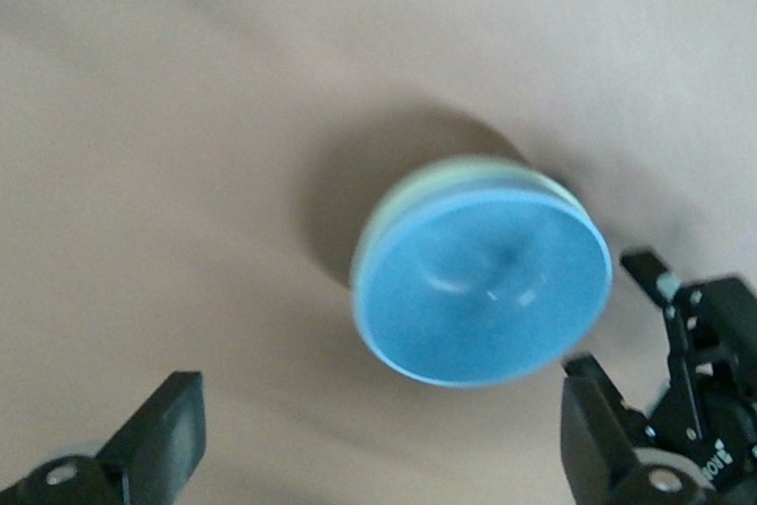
The forward offset of the green bowl at [397, 196] from the gripper's fingertips along the gripper's axis is 17 centimeters.
The side of the gripper that the blue bowl at [483, 287] is on is the right.
The TCP, moving up or down in the tool frame to center on the green bowl at [397, 196], needs to go 4 centimeters up.
